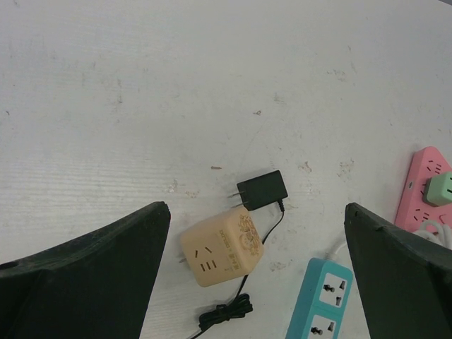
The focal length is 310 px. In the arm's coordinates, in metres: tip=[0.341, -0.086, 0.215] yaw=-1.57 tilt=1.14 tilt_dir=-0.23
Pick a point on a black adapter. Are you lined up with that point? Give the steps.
Black adapter: pixel (262, 190)
Where the gripper would land if lowered vertically: (177, 221)
Error right in the picture ~ 0.089 m
Error up in the picture ~ 0.038 m
Picture right, in the arm's axes = (cos(yaw), sin(yaw)) = (cos(-1.57), sin(-1.57)) = (0.001, -1.000)
Picture up, in the arm's axes = (-sin(yaw), cos(yaw)) = (1.000, 0.001)
Move = error right * picture right + error up * picture up = 0.089 * (0.001, -1.000) + 0.038 * (1.000, 0.001) = (0.038, -0.089) m
Target = tip + move = (0.341, -0.086) + (0.038, -0.089) = (0.379, -0.175) m
Distance to move = sqrt(0.038**2 + (-0.089)**2) = 0.097 m
Lined up (within 0.02 m)? 0.097 >= 0.02, so no
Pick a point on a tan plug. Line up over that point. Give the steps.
Tan plug: pixel (220, 243)
Where the gripper would land if lowered vertically: (177, 221)
Error right in the picture ~ 0.028 m
Error up in the picture ~ -0.021 m
Picture right, in the arm's axes = (cos(yaw), sin(yaw)) = (cos(-1.57), sin(-1.57)) = (0.001, -1.000)
Picture up, in the arm's axes = (-sin(yaw), cos(yaw)) = (1.000, 0.001)
Move = error right * picture right + error up * picture up = 0.028 * (0.001, -1.000) + (-0.021) * (1.000, 0.001) = (-0.021, -0.028) m
Target = tip + move = (0.341, -0.086) + (-0.021, -0.028) = (0.320, -0.114) m
Distance to move = sqrt((-0.021)**2 + (-0.028)**2) = 0.035 m
Lined up before moving (within 0.02 m)? 0.035 >= 0.02, so no
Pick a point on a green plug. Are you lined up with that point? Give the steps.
Green plug: pixel (443, 187)
Where the gripper would land if lowered vertically: (177, 221)
Error right in the picture ~ 0.334 m
Error up in the picture ~ 0.053 m
Picture right, in the arm's axes = (cos(yaw), sin(yaw)) = (cos(-1.57), sin(-1.57)) = (0.001, -1.000)
Picture up, in the arm's axes = (-sin(yaw), cos(yaw)) = (1.000, 0.001)
Move = error right * picture right + error up * picture up = 0.334 * (0.001, -1.000) + 0.053 * (1.000, 0.001) = (0.053, -0.334) m
Target = tip + move = (0.341, -0.086) + (0.053, -0.334) = (0.394, -0.420) m
Distance to move = sqrt(0.053**2 + (-0.334)**2) = 0.338 m
Lined up (within 0.02 m)? 0.338 >= 0.02, so no
